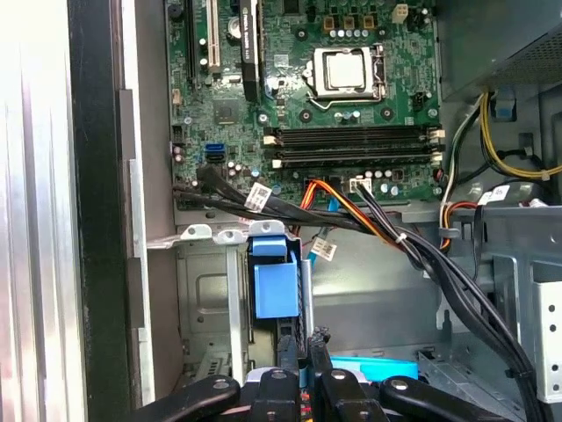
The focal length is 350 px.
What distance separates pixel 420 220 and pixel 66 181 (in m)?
0.333

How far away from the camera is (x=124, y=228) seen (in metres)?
0.152

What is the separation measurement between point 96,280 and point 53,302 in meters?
0.220

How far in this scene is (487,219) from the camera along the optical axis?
260 millimetres

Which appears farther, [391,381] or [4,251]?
[4,251]

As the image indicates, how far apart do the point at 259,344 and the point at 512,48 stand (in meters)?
0.256

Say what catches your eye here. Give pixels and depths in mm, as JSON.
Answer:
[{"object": "blue latch", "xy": [275, 285], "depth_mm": 171}]

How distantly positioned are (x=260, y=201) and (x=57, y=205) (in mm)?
207

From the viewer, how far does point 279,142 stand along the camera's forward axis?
299mm

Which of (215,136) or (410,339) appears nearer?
(215,136)

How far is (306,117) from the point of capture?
31.4 centimetres

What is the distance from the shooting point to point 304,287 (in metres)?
0.182

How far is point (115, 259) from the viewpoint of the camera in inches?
5.89

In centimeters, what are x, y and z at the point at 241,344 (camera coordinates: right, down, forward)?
(-2.0, 6.5, 17.4)

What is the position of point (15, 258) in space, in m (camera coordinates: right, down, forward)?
(-0.244, 0.039, 0.315)

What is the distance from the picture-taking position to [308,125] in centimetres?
31.5

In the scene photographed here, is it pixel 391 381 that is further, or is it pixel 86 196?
pixel 86 196

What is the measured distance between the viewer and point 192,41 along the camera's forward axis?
0.998ft
